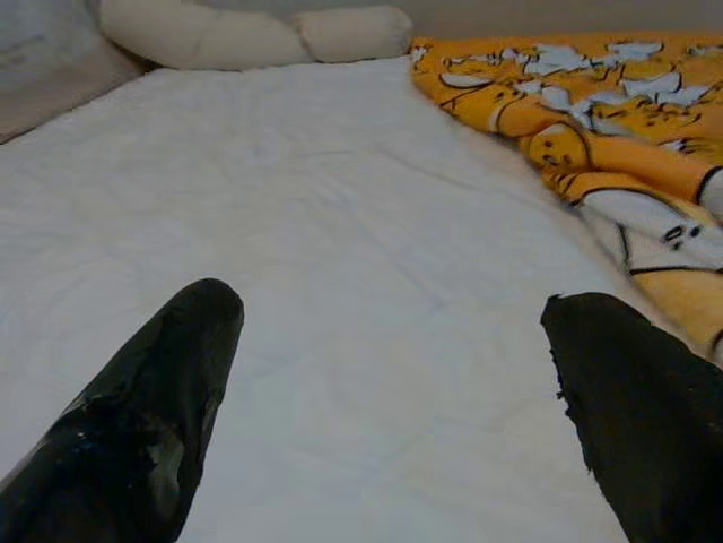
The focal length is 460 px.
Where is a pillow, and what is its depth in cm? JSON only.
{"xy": [388, 27], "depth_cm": 110.6}
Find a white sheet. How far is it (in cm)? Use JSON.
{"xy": [395, 251], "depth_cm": 48.0}
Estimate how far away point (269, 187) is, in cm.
62.1
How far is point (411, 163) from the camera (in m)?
0.645
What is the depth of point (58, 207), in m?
0.611
